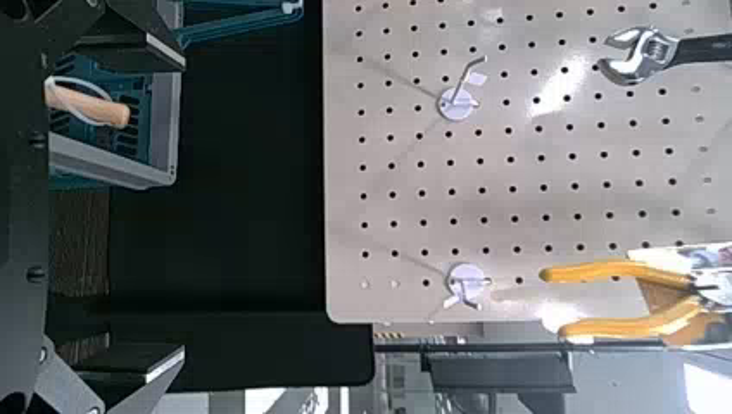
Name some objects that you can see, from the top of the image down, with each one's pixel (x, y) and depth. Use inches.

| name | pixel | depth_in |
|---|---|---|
| adjustable wrench | [651, 52] | 10.6 |
| white adhesive hook | [456, 104] | 14.4 |
| wooden handle tool | [114, 114] | 11.6 |
| white pegboard | [473, 149] | 14.3 |
| gray plastic crate | [142, 156] | 11.9 |
| white adhesive hook | [465, 282] | 13.7 |
| yellow-handled pliers | [710, 290] | 9.2 |

